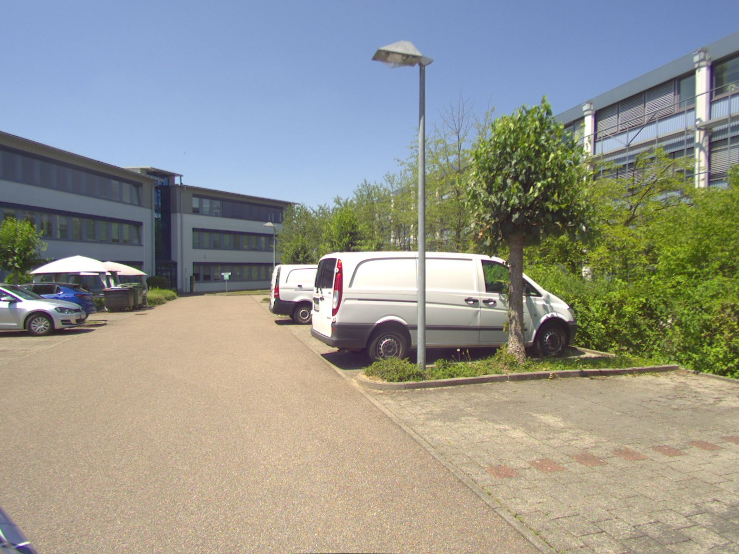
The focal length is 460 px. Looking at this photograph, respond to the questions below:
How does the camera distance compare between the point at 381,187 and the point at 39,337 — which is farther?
the point at 381,187

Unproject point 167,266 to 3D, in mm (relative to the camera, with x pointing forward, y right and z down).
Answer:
(41133, -18400, -972)

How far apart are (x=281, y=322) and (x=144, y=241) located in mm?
28978

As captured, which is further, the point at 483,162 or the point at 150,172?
the point at 150,172

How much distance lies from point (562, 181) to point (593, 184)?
450 millimetres

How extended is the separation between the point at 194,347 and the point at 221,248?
3855 centimetres

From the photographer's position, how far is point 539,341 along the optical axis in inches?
328

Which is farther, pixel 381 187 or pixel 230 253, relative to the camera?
pixel 230 253

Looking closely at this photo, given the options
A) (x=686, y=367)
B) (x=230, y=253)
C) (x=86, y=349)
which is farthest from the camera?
(x=230, y=253)

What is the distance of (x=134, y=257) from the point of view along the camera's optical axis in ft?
122

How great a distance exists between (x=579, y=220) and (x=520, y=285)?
1266mm

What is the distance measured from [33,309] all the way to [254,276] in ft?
126

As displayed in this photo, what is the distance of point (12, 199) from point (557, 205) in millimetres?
31277

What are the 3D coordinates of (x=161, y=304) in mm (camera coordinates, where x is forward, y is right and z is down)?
(25781, -11891, 1501)

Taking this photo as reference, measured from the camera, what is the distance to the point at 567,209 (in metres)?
6.87

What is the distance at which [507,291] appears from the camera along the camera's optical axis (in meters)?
8.09

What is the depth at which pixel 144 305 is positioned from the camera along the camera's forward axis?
2375cm

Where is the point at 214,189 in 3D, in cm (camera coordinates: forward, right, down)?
(4449, -1525, -840)

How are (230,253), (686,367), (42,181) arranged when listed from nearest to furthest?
(686,367), (42,181), (230,253)

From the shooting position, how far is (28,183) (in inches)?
1079

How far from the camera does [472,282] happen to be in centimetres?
803

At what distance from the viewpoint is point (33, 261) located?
1462 centimetres

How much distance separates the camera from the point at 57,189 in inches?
1159
